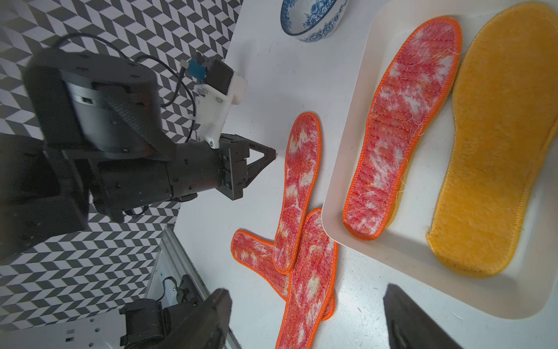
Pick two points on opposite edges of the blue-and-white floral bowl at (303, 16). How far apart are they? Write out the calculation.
True size ~ 9.7 cm
Opposite edges: (280, 21), (340, 21)
Apparent size = 340 - 280 = 60 px
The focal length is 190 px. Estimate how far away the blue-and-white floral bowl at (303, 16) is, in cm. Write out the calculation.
Depth = focal length * true size / apparent size = 190 * 9.7 / 60 = 30.7 cm
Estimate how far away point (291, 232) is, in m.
0.300
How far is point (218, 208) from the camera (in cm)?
45.4
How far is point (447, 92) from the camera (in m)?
0.198
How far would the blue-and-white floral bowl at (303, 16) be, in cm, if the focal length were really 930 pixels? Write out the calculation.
Depth = focal length * true size / apparent size = 930 * 9.7 / 60 = 150.3 cm
